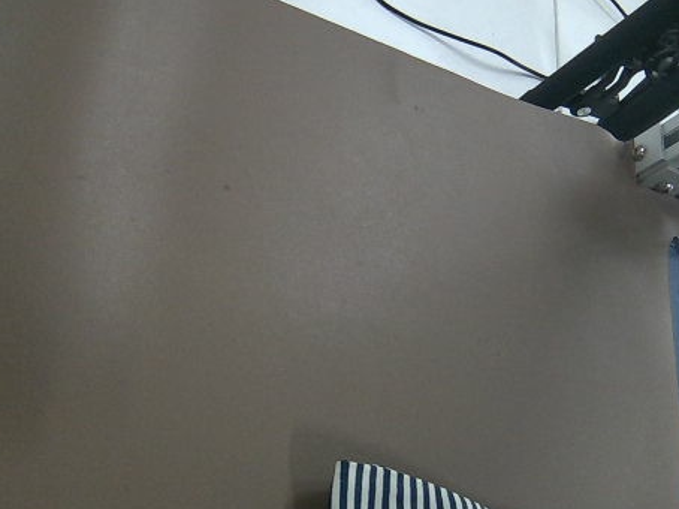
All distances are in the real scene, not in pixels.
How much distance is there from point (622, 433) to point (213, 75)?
10.79 inches

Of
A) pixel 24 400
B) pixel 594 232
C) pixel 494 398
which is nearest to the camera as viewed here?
pixel 24 400

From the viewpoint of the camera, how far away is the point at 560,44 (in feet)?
2.07

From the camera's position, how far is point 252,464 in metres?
0.27

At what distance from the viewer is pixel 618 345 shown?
38.1 cm

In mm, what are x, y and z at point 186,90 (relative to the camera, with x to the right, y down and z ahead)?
(-70, -75, 323)

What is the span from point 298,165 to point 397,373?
10.9 cm

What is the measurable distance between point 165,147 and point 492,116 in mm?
193

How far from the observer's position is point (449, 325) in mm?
338

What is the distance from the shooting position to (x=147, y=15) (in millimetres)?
329

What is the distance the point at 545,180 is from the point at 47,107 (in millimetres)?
265

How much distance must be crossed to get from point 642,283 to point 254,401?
0.25m

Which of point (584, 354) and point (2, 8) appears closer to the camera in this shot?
point (2, 8)

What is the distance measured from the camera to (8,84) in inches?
11.30

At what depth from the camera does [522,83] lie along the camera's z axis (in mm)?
589

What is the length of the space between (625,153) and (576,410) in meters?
0.18

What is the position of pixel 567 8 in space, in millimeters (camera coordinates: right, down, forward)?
(211, -227, 657)

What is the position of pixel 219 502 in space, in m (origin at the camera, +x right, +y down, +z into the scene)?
(-0.046, 0.095, 0.262)

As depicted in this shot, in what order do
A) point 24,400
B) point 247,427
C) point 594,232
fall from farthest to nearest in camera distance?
point 594,232
point 247,427
point 24,400

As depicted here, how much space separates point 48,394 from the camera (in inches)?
9.86

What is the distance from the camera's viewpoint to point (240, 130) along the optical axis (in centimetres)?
32.7

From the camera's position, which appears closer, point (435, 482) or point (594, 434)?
point (435, 482)

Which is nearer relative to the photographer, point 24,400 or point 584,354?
point 24,400
